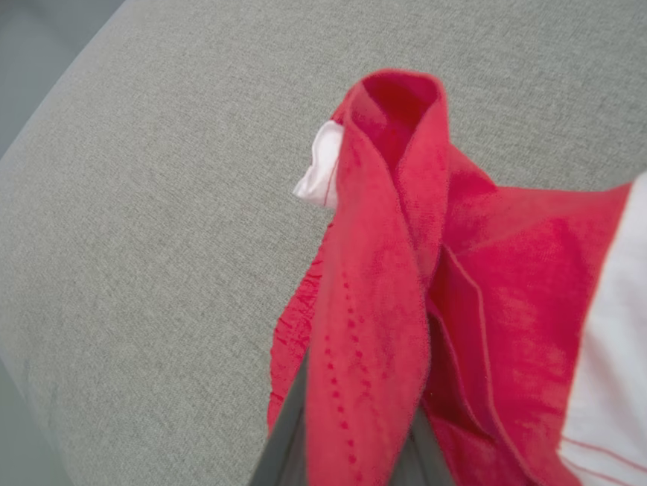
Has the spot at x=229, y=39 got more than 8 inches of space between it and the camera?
yes

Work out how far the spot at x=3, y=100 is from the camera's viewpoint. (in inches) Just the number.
53.3

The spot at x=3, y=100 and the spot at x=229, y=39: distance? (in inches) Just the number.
60.3

